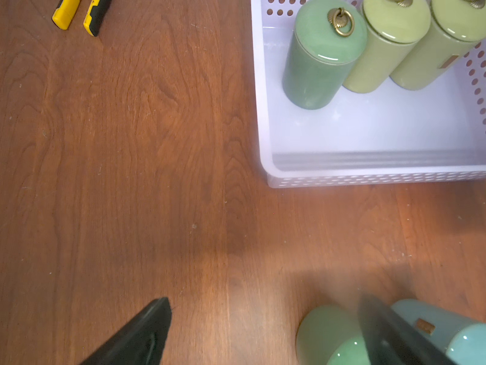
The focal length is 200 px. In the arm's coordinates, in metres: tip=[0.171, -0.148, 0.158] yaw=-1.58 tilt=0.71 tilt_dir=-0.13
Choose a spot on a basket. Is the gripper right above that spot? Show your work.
Basket: pixel (460, 130)
Going straight down, the gripper lands at: (253, 262)
Offset right in the image ≈ 0.304 m
Offset up in the image ≈ 0.173 m
Image right, in the arm's axes = (cos(yaw), sin(yaw)) = (cos(-1.58), sin(-1.58)) = (-0.009, -1.000)
Image up, in the arm's axes = (-sin(yaw), cos(yaw)) = (1.000, -0.009)
Move = offset right × image right + offset up × image up = 0.304 × (-0.009, -1.000) + 0.173 × (1.000, -0.009) = (0.170, -0.306) m
New position = tip + move = (0.171, -0.148) + (0.170, -0.306) = (0.341, -0.454) m
Distance to move = √(0.170² + (-0.306)²) = 0.350 m
Lined up (within 0.02 m)? 0.350 ≥ 0.02, so no
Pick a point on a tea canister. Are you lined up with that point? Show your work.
Tea canister: pixel (399, 19)
Going straight down, the gripper lands at: (253, 262)
Offset right in the image ≈ 0.150 m
Offset up in the image ≈ 0.241 m
Image right, in the arm's axes = (cos(yaw), sin(yaw)) = (cos(-1.58), sin(-1.58)) = (-0.009, -1.000)
Image up, in the arm's axes = (-sin(yaw), cos(yaw)) = (1.000, -0.009)
Move = offset right × image right + offset up × image up = 0.150 × (-0.009, -1.000) + 0.241 × (1.000, -0.009) = (0.240, -0.152) m
New position = tip + move = (0.171, -0.148) + (0.240, -0.152) = (0.411, -0.300) m
Distance to move = √(0.240² + (-0.152)²) = 0.284 m
Lined up (within 0.02 m)? 0.284 ≥ 0.02, so no
